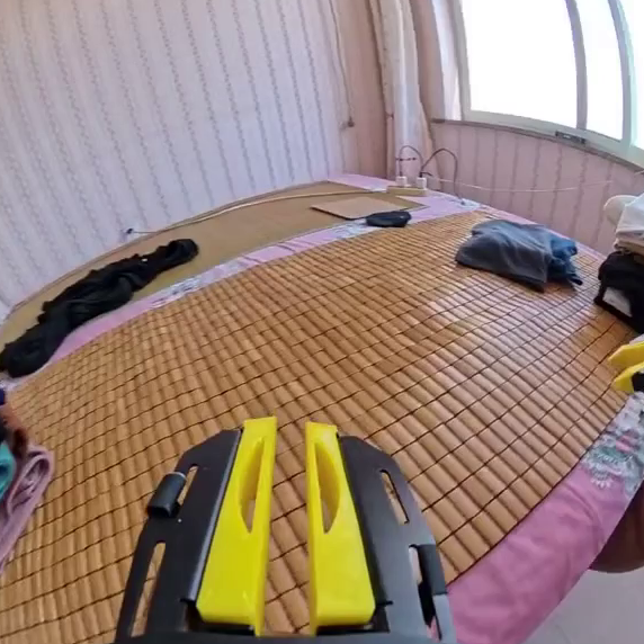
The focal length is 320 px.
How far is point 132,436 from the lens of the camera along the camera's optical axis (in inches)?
16.51

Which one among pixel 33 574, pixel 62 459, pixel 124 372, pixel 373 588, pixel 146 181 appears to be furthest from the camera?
pixel 146 181

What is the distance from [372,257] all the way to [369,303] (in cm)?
24.7

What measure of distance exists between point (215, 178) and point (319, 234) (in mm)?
990

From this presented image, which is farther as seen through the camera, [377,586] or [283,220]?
[283,220]

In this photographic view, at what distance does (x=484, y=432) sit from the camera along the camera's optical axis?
373 mm

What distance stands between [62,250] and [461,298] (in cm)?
185.4

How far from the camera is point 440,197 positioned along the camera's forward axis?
1.434 m

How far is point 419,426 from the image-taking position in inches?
15.47

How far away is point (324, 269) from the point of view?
0.828 m

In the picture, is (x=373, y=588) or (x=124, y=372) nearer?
(x=373, y=588)

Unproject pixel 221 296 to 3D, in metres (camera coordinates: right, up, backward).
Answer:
(-0.247, 0.070, -0.774)

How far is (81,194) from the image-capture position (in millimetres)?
1326

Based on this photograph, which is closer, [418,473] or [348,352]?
[418,473]

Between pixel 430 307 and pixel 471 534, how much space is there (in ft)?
1.486

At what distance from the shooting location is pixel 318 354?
54.6cm

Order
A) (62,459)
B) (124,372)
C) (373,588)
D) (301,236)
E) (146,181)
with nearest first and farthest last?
(373,588), (62,459), (124,372), (301,236), (146,181)

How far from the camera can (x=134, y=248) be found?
1429mm

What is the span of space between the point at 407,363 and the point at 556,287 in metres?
0.523

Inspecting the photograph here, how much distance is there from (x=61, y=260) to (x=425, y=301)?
1799 millimetres

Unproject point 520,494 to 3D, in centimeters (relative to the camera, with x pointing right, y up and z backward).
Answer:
(24.1, -18.3, -29.2)

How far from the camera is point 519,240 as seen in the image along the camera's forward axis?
77.7cm

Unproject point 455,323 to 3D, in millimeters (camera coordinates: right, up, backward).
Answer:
(254, 7, -588)
